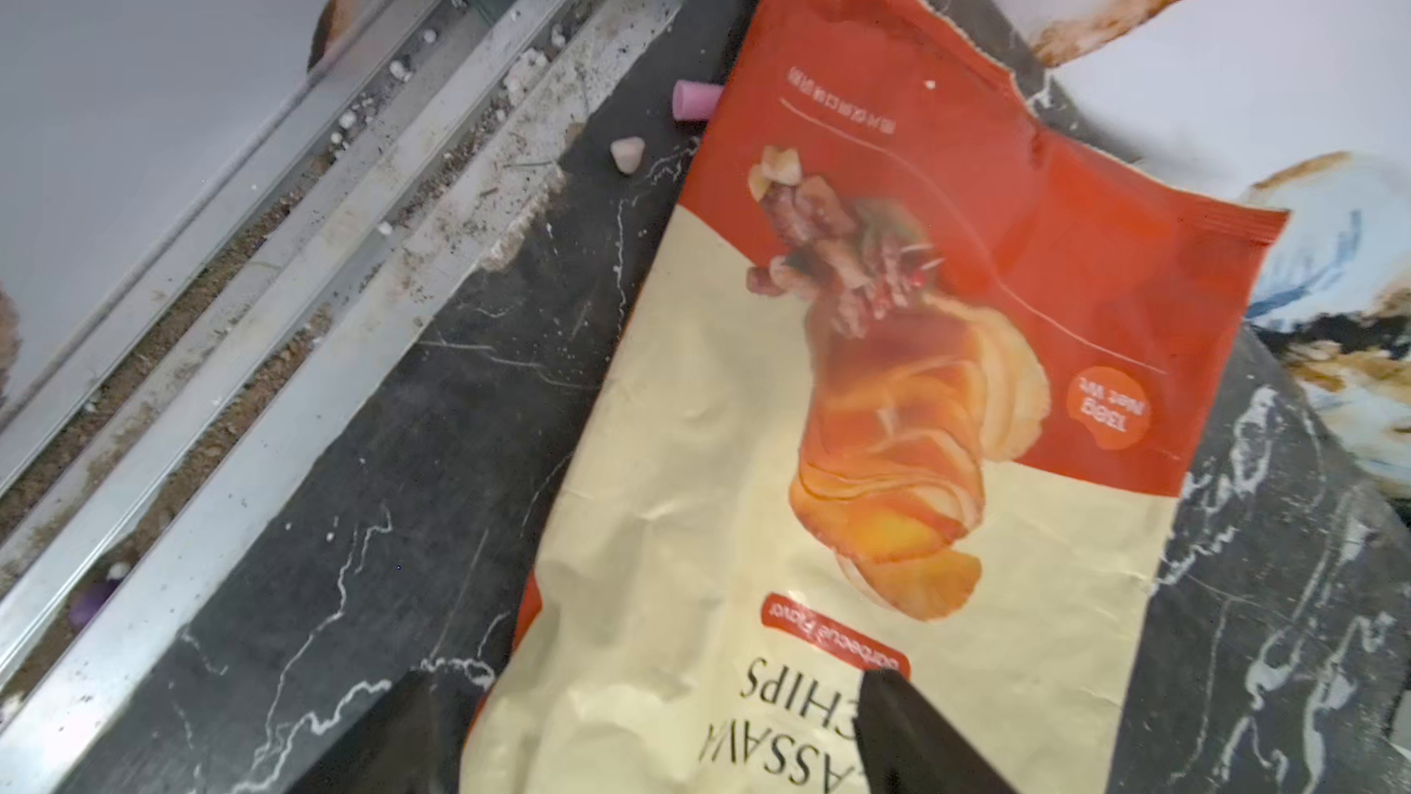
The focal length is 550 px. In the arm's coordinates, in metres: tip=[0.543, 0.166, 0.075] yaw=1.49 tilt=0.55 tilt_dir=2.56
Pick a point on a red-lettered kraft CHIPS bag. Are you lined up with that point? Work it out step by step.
Red-lettered kraft CHIPS bag: at (888, 446)
Going straight down, the gripper lands at: (614, 619)
Offset right in the picture ≈ 0.083 m
Offset up in the picture ≈ 0.035 m
Picture right, in the arm's axes = (cos(yaw), sin(yaw)) = (cos(1.49), sin(1.49)) = (0.081, 0.997)
Picture up, in the arm's axes = (-sin(yaw), cos(yaw)) = (-0.997, 0.081)
Move = offset right × picture right + offset up × picture up = 0.083 × (0.081, 0.997) + 0.035 × (-0.997, 0.081) = (-0.028, 0.086) m
Goal = tip + move = (0.543, 0.166) + (-0.028, 0.086) = (0.515, 0.252) m
Length of the move = √((-0.028)² + 0.086²) = 0.090 m
Lined up (within 0.02 m)? 0.090 ≥ 0.02, so no
